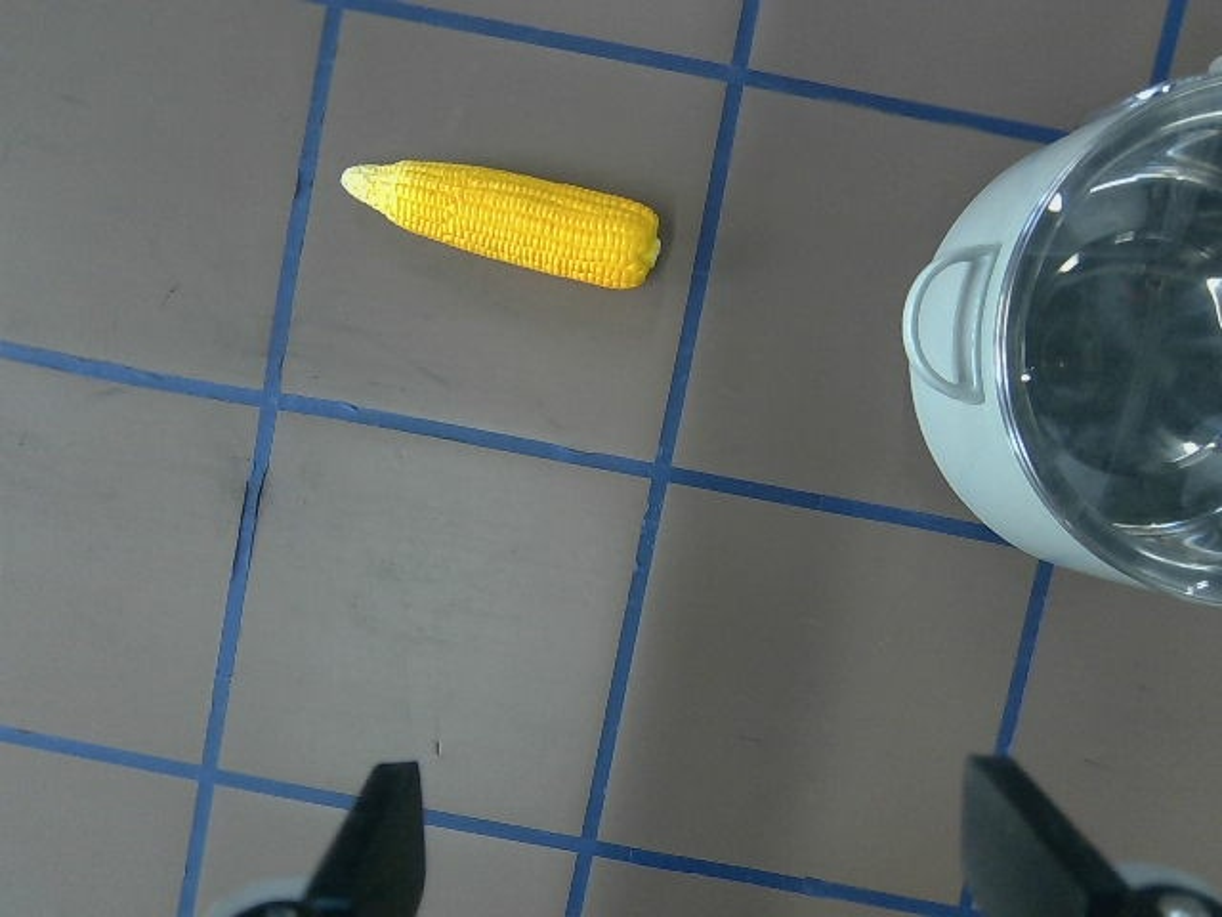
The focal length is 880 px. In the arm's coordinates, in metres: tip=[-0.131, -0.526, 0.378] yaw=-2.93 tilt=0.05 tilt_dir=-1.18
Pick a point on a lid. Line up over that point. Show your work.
Lid: pixel (1110, 333)
Spot straight below the gripper: (643, 523)
Error right in the image ~ 0.258 m
Error up in the image ~ 0.108 m
Image right, in the arm's axes = (cos(yaw), sin(yaw)) = (cos(-2.93), sin(-2.93)) = (-0.978, -0.210)
Image up, in the arm's axes = (-sin(yaw), cos(yaw)) = (0.210, -0.978)
Move = error right * image right + error up * image up = 0.258 * (-0.978, -0.210) + 0.108 * (0.210, -0.978) = (-0.230, -0.160) m
Target = tip + move = (-0.131, -0.526) + (-0.230, -0.160) = (-0.361, -0.686) m
Length of the move = sqrt((-0.230)**2 + (-0.160)**2) = 0.280 m
Lined up already (within 0.02 m)? 0.280 >= 0.02, so no
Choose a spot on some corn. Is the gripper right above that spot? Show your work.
Corn: pixel (566, 230)
Spot straight below the gripper: (643, 523)
Error right in the image ~ -0.042 m
Error up in the image ~ 0.167 m
Image right, in the arm's axes = (cos(yaw), sin(yaw)) = (cos(-2.93), sin(-2.93)) = (-0.978, -0.210)
Image up, in the arm's axes = (-sin(yaw), cos(yaw)) = (0.210, -0.978)
Move = error right * image right + error up * image up = -0.042 * (-0.978, -0.210) + 0.167 * (0.210, -0.978) = (0.076, -0.155) m
Target = tip + move = (-0.131, -0.526) + (0.076, -0.155) = (-0.055, -0.681) m
Length of the move = sqrt(0.076**2 + (-0.155)**2) = 0.173 m
Lined up (within 0.02 m)? 0.173 >= 0.02, so no
